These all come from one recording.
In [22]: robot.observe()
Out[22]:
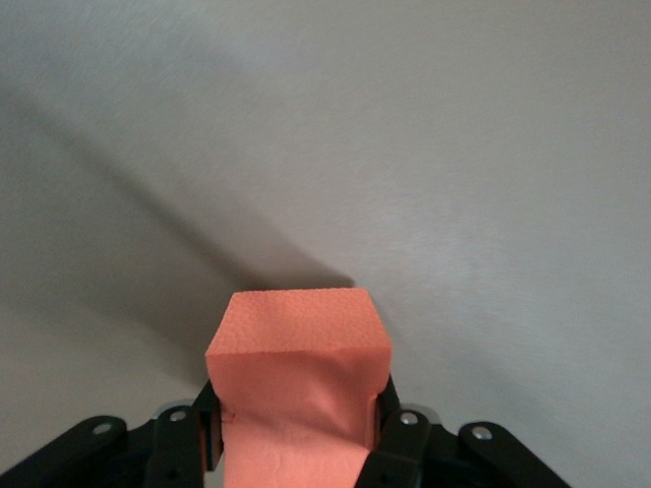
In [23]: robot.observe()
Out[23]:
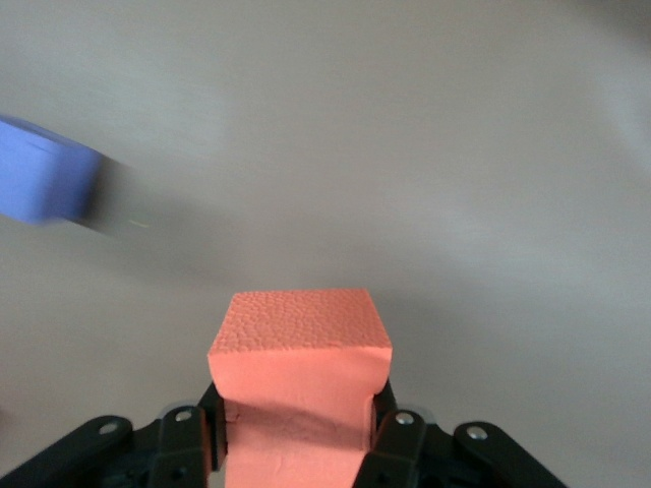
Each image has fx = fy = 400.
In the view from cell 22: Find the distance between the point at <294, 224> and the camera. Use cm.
Around 17.7cm
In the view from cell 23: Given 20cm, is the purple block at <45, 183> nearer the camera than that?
No
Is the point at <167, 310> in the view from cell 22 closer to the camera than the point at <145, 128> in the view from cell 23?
Yes
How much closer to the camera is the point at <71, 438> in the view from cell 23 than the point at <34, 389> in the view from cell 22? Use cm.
7.3cm
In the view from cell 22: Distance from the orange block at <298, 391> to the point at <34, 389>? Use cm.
Around 13.7cm
